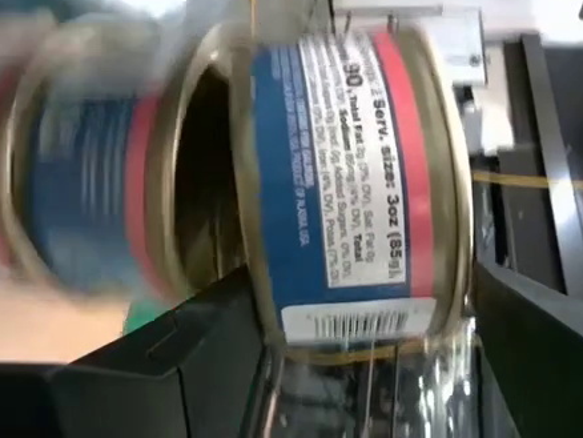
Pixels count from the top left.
Compared with the fingertips, the rims seen at (459, 297) sit off to the side by 2.1 centimetres to the right.
Compared with the fingertips, the blue-and-red tin seen at (341, 187) sits off to the side by 0.5 centimetres to the left.
Viewed through the wrist-mounted camera, the blue-and-red tin seen at (341, 187) is displaced vertically from the gripper's boresight by 2.9 centimetres up.
